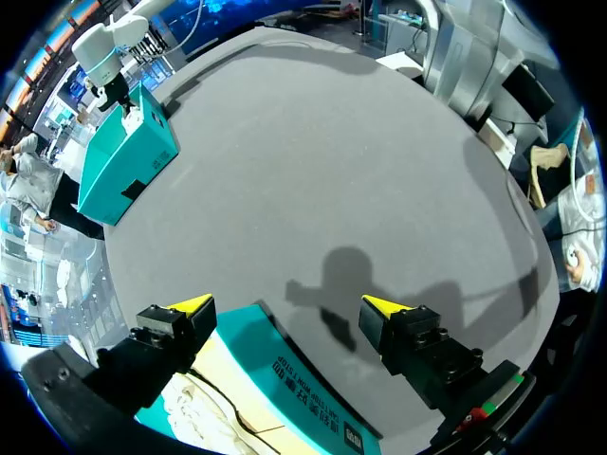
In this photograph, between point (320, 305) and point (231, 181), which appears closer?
point (320, 305)

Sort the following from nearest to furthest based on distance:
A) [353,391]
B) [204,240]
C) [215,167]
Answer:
1. [353,391]
2. [204,240]
3. [215,167]

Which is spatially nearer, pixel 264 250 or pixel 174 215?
pixel 264 250

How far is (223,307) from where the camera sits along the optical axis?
0.980ft

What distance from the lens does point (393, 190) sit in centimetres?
30.6

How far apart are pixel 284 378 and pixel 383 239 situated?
23.9 cm

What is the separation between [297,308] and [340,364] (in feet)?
0.374

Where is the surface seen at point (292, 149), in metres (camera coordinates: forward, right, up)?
(0.356, -0.009, 0.145)

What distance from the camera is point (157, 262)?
1.122ft

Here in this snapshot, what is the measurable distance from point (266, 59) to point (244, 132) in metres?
0.351

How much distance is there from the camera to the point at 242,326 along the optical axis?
0.669 feet

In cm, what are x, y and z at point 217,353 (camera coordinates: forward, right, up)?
(27.2, -13.5, -21.3)

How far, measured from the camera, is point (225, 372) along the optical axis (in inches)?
10.24

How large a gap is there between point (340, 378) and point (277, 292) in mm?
175

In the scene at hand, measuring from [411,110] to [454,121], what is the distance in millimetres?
125

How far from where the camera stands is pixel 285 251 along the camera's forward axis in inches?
12.15

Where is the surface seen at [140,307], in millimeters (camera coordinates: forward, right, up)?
(322, -352, -181)

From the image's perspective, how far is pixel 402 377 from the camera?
0.222 metres

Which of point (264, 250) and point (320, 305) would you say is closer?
point (320, 305)

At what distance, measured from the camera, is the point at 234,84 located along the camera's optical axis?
17.90 inches

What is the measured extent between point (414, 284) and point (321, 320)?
0.153 metres

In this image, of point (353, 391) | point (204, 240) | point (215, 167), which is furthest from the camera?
point (215, 167)

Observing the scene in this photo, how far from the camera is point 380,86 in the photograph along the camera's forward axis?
37.4 centimetres
